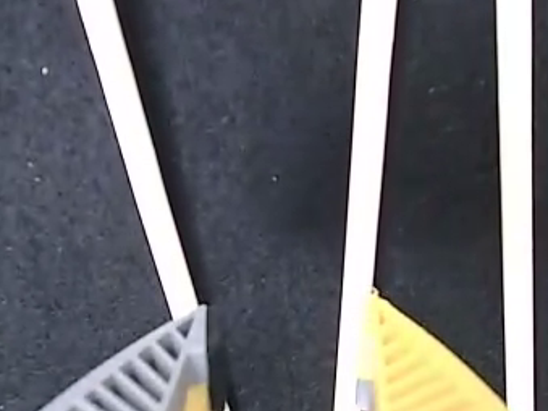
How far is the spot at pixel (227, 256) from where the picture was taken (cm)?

14.4

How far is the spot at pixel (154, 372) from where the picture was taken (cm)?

11.0

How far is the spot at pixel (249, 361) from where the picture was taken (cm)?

15.3

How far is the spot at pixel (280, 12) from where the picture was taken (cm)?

12.7

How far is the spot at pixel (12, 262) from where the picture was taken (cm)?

14.4

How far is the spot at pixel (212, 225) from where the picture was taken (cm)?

14.2

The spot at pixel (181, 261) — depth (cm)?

14.1

